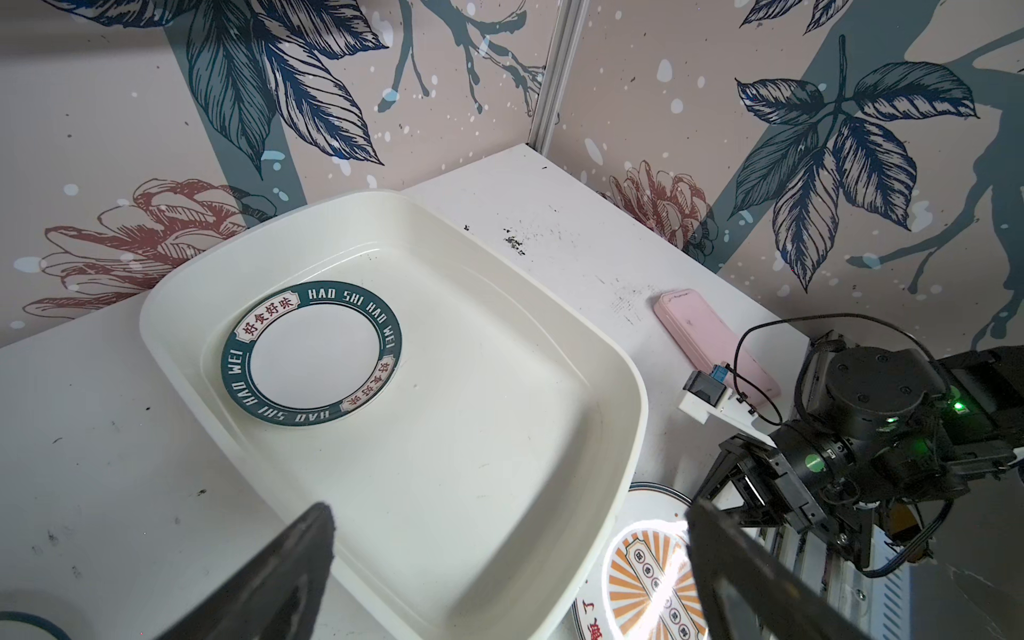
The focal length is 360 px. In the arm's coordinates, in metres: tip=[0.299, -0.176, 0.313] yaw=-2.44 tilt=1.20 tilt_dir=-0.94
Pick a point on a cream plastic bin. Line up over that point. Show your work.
Cream plastic bin: at (471, 478)
Spot straight below the gripper: (444, 618)
Error right in the picture ≈ 0.016 m
Error up in the picture ≈ 0.108 m
Picture right, in the arm's axes = (cos(yaw), sin(yaw)) = (cos(-2.44), sin(-2.44)) = (-0.764, -0.645)
Picture up, in the arm's axes = (-sin(yaw), cos(yaw)) = (0.645, -0.764)
Move = error right × picture right + error up × picture up = 0.016 × (-0.764, -0.645) + 0.108 × (0.645, -0.764) = (0.057, -0.093) m
Target = tip + move = (0.299, -0.176) + (0.057, -0.093) = (0.356, -0.269) m
Distance to move = √(0.057² + (-0.093)²) = 0.109 m
Lined up before moving (within 0.02 m)? 0.109 ≥ 0.02, so no
